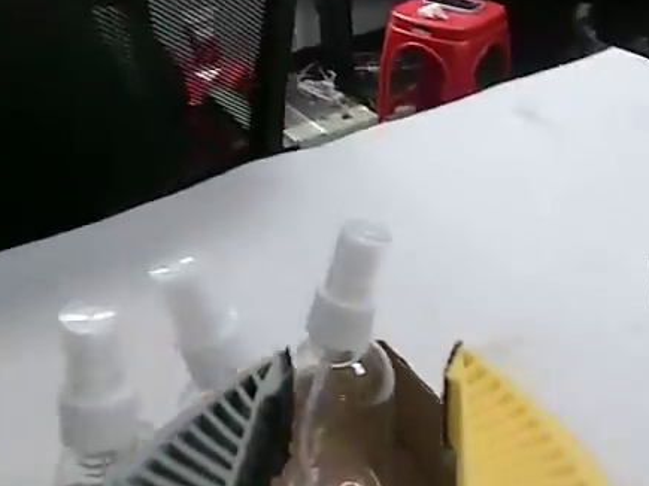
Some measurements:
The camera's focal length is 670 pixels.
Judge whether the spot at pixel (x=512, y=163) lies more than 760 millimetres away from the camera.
no

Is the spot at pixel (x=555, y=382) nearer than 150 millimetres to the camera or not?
no

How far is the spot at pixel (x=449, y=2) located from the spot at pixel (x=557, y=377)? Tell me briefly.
1552 millimetres or so.

